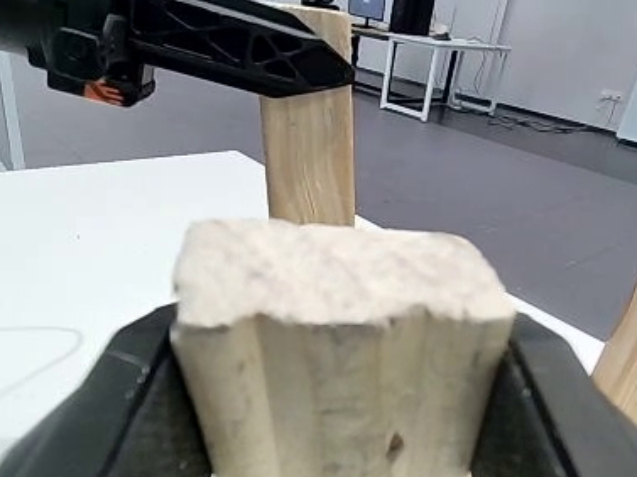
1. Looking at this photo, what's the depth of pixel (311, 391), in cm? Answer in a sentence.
Seen from the camera, pixel (311, 391) lies at a depth of 7.0 cm.
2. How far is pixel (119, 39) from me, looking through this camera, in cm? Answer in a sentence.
The range from the camera to pixel (119, 39) is 17.7 cm.
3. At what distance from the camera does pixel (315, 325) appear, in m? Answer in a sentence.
The depth of pixel (315, 325) is 0.065 m.
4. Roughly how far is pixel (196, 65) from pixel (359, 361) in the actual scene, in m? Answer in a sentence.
Measured point to point, pixel (196, 65) and pixel (359, 361) are 0.146 m apart.
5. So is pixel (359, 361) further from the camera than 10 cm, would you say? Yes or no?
no
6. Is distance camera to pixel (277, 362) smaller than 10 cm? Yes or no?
yes
